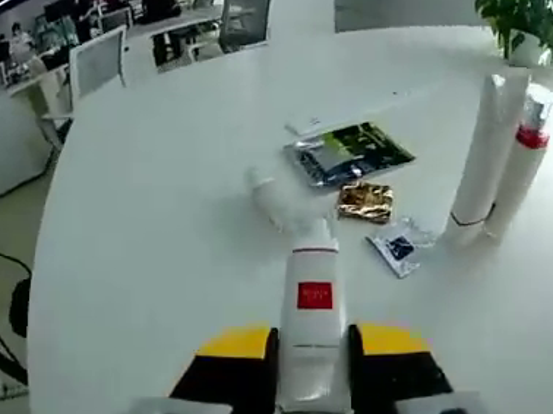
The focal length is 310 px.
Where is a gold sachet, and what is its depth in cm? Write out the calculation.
Location: (366, 199)
Opposite edges: (338, 197), (393, 206)
Size in pixels = √((393 - 338)² + (206 - 197)²) = 56 px
Physical size ≈ 6.5 cm
Depth = focal length × physical size / size in pixels = 310 × 6.5 / 56 = 36.0 cm
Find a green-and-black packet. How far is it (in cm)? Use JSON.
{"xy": [348, 149], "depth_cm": 43.4}
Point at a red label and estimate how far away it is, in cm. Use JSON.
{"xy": [313, 306], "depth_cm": 11.6}
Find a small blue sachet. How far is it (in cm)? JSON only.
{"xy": [395, 247], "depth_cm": 29.6}
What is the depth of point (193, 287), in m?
0.28
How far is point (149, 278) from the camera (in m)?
0.29
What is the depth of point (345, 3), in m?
3.30
